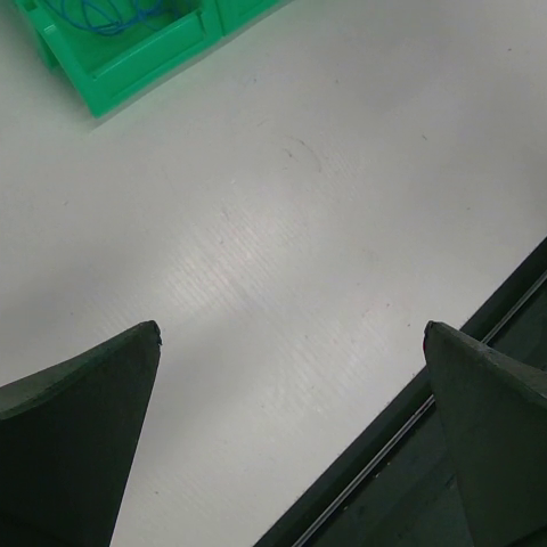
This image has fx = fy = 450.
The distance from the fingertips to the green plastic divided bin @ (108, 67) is 25.8 centimeters.
